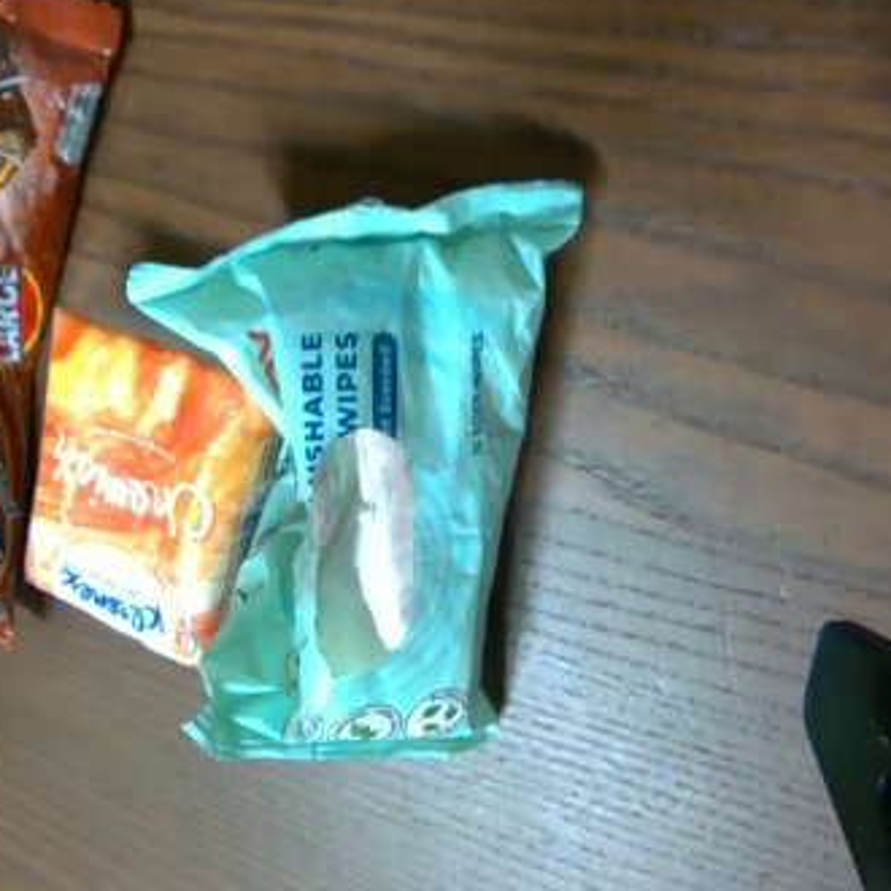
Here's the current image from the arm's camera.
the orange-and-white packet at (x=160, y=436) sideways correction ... Left by 39 mm.
